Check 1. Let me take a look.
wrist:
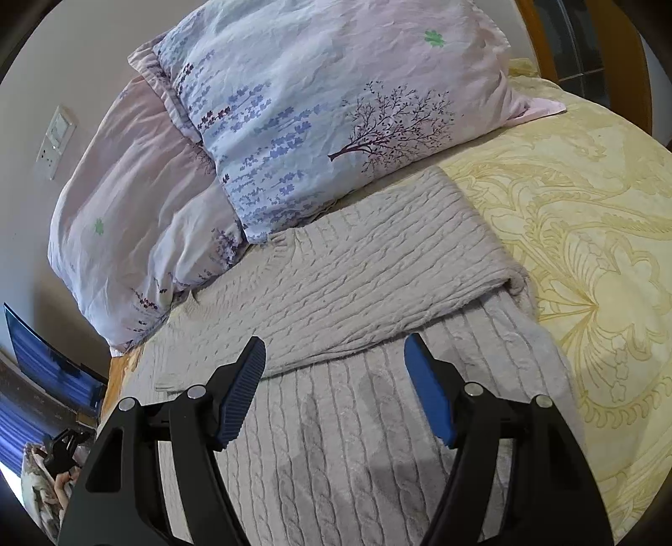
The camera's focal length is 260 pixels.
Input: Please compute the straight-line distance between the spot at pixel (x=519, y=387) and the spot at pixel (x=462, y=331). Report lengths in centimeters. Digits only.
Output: 5
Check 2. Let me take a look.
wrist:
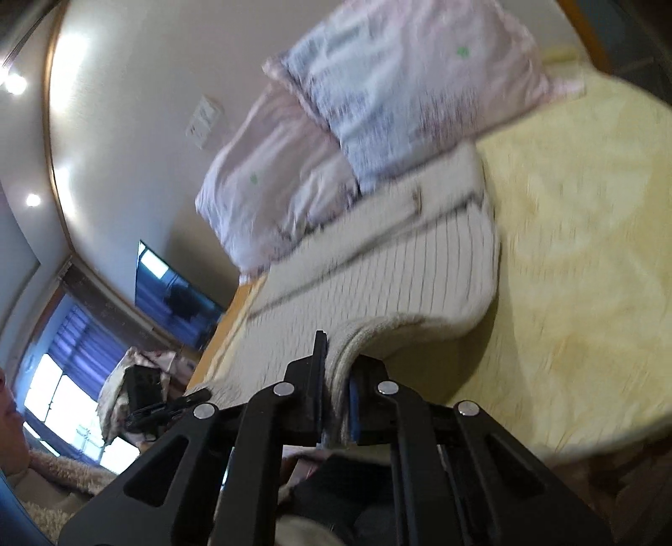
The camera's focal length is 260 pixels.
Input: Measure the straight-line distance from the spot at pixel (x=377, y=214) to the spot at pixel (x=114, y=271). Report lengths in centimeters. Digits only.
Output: 270
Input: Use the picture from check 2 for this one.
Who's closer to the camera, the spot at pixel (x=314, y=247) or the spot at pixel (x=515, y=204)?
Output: spot at pixel (x=515, y=204)
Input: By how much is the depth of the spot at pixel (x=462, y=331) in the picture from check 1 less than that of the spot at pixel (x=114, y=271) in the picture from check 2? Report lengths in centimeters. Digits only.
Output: 174
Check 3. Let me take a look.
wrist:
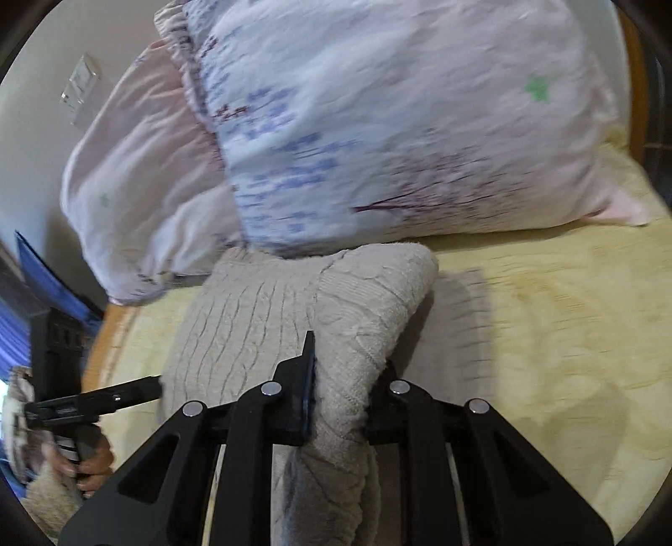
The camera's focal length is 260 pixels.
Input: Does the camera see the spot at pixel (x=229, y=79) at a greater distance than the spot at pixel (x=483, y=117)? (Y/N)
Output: Y.
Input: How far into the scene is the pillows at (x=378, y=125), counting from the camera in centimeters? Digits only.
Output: 15
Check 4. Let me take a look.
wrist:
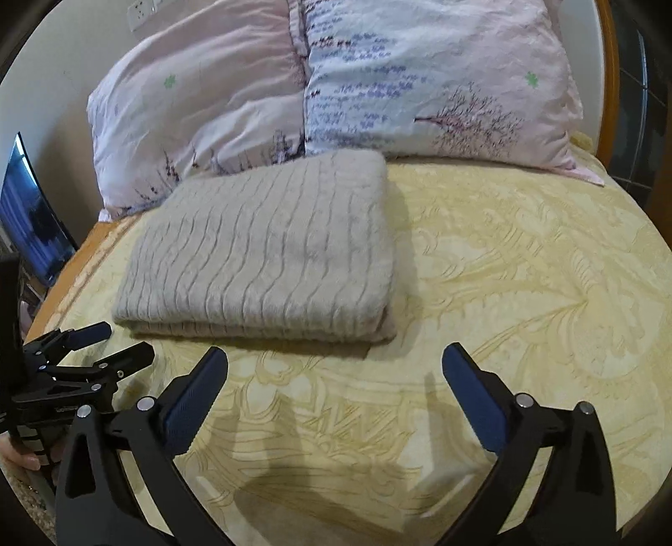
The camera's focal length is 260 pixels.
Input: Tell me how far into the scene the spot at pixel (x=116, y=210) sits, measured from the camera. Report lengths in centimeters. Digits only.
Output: 40
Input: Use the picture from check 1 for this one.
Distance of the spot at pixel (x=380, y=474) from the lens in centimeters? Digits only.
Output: 11
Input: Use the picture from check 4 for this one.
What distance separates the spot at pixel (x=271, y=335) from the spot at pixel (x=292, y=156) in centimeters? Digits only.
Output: 28
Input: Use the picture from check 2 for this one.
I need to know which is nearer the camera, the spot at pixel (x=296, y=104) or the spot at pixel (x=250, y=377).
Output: spot at pixel (x=250, y=377)
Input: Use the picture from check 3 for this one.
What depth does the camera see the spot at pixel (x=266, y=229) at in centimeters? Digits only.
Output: 25
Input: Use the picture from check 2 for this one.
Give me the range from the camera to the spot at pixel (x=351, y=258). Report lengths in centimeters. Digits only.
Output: 38
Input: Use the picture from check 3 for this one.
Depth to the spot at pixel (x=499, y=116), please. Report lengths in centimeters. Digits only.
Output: 12
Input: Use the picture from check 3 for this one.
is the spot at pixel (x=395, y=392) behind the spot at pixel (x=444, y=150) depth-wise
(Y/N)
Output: N.
